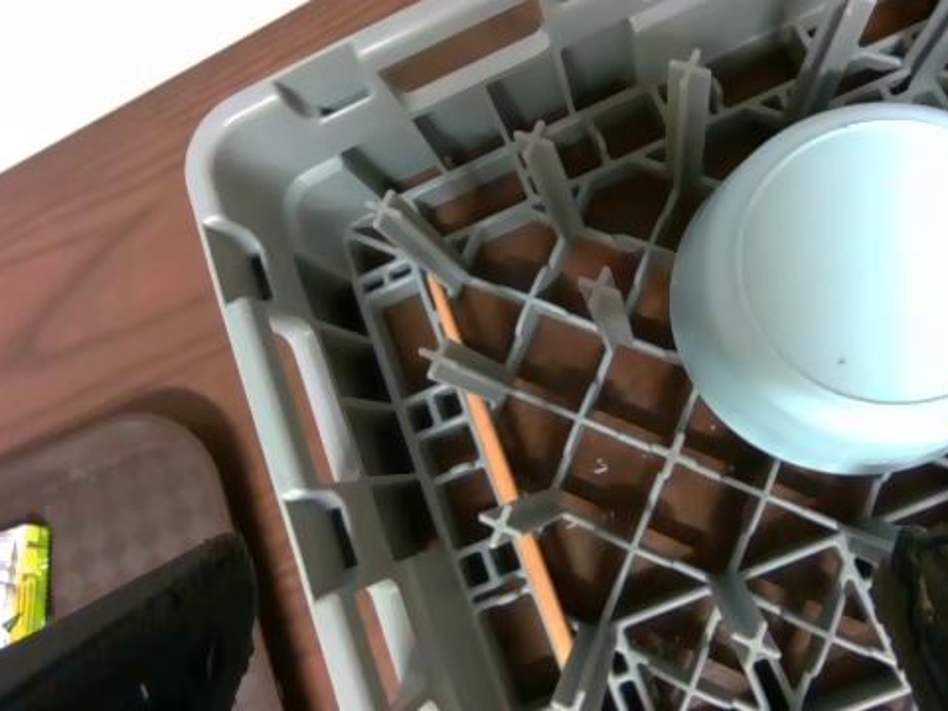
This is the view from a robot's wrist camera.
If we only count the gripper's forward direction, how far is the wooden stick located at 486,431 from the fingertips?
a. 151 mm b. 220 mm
a.
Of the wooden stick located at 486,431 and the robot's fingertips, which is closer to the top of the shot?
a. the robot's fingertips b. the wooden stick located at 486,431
b.
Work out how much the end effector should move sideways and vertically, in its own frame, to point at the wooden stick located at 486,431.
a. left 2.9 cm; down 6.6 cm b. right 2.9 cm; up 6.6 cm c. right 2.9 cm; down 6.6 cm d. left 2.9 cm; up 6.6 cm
a.
